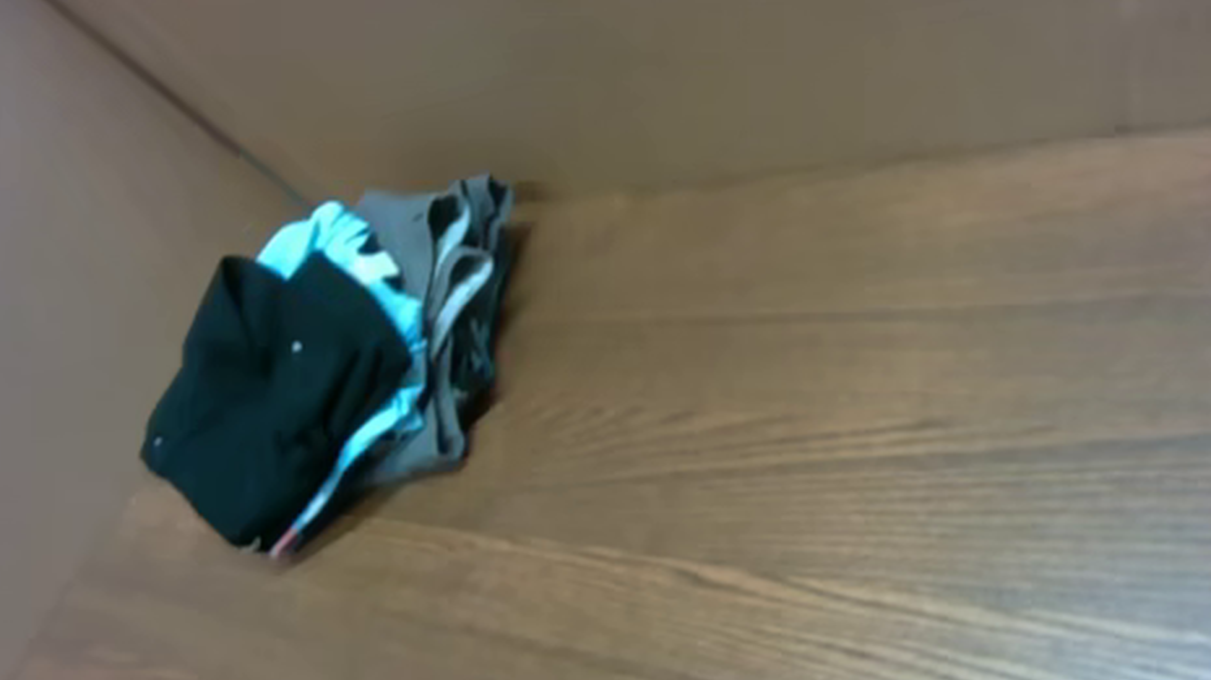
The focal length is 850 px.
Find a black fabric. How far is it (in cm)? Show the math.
Pixel: (295, 353)
Endpoints: (180, 489), (348, 276)
Size in pixels = sqrt((348 - 180)^2 + (489 - 276)^2) = 271 px
Actual size ≈ 22.1 cm
Distance from the camera = focal length * actual size / size in pixels = 850 * 22.1 / 271 = 69.3 cm
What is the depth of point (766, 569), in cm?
53.8
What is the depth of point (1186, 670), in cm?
41.0
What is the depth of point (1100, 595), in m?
0.446
